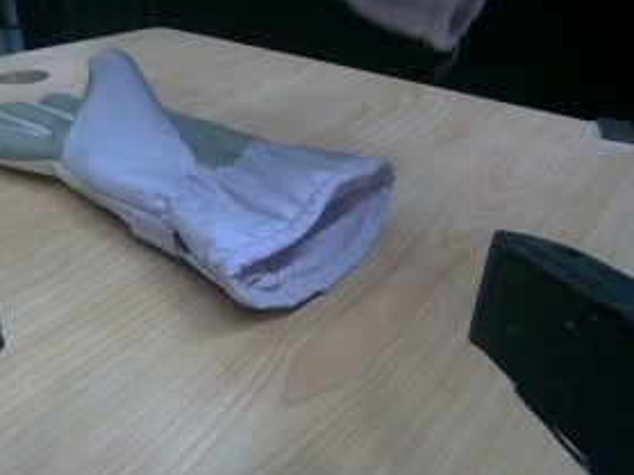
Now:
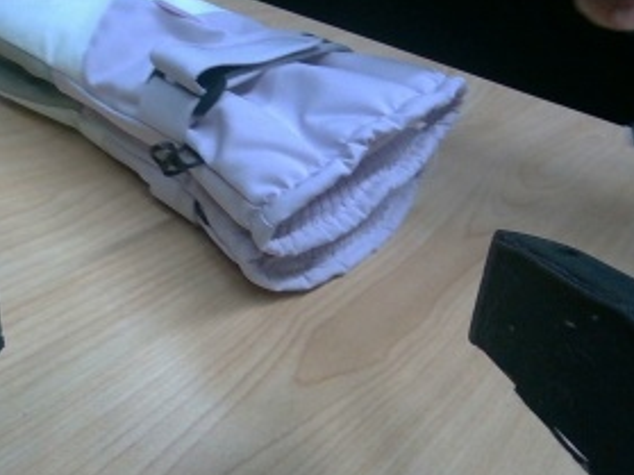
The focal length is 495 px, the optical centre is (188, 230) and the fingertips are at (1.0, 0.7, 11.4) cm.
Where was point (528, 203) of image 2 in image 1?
[501, 205]
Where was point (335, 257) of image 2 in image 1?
[316, 276]
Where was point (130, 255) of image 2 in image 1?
[117, 297]
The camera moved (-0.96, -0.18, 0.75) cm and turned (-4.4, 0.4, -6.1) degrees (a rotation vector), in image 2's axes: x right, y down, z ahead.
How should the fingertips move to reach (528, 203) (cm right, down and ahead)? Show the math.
Match in image 1: (501, 205)
Lens distortion: small
Corrected for the turn = (501, 205) rotated by (4.4, -0.4, 6.1) degrees = (500, 200)
Disparity in x = 500 - 528 = -28 px
Pixels from centre = 500 - 188 = 312 px
Depth = (focal length × move right - pixels from centre × move ahead) / disparity = (495 × (-0.96) - 312 × 0.75) / (-28) = (-475.2 - 234) / (-28) = -709.2 / (-28) = 25.3 cm
Right of the camera = (x - centre x) × depth / focal length = (528 - 188) × 25.3 / 495 = 17.4 cm
Down from the camera = (y - centre y) × depth / focal length = (203 - 230) × 25.3 / 495 = -1.4 cm
Offset = (right, down, depth) - fingertips = (17.4, -1.4, 25.3) - (1.0, 0.7, 11.4) = (16.4, -2.1, 13.9) cm
Between the fingers? no
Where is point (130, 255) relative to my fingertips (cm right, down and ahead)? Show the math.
Match in image 1: (117, 297)
Lens distortion: small
Corrected for the turn = (117, 297) rotated by (4.4, -0.4, 6.1) degrees = (109, 251)
Disparity in x = 109 - 130 = -21 px
Pixels from centre = 109 - 188 = -79 px
Depth = (focal length × move right - pixels from centre × move ahead) / disparity = (495 × (-0.96) - (-79) × 0.75) / (-21) = (-475.2 - (-59.25)) / (-21) = -415.95 / (-21) = 19.8 cm
Right of the camera = (x - centre x) × depth / focal length = (130 - 188) × 19.8 / 495 = -2.3 cm
Down from the camera = (y - centre y) × depth / focal length = (255 - 230) × 19.8 / 495 = 1.0 cm
Offset = (right, down, depth) - fingertips = (-2.3, 1.0, 19.8) - (1.0, 0.7, 11.4) = (-3.3, 0.3, 8.4) cm
Between the fingers? no
